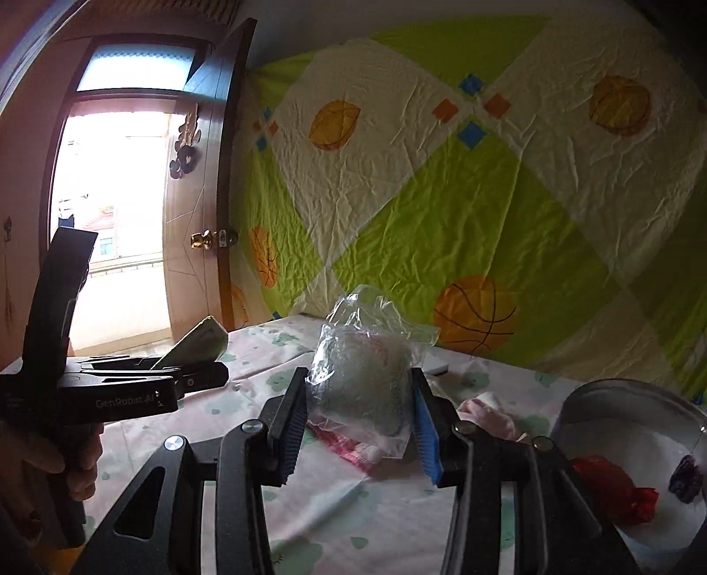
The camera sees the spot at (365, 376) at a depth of 107mm.
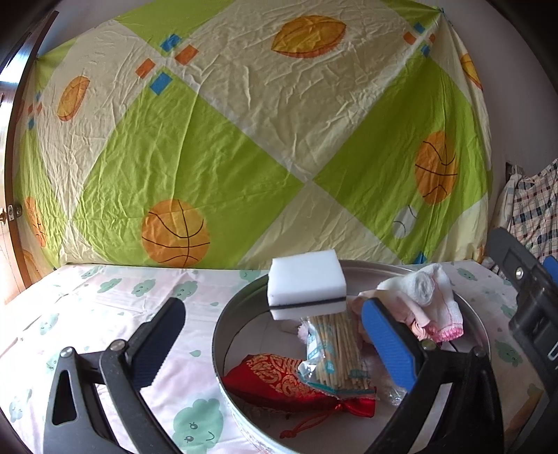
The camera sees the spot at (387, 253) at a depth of 401mm.
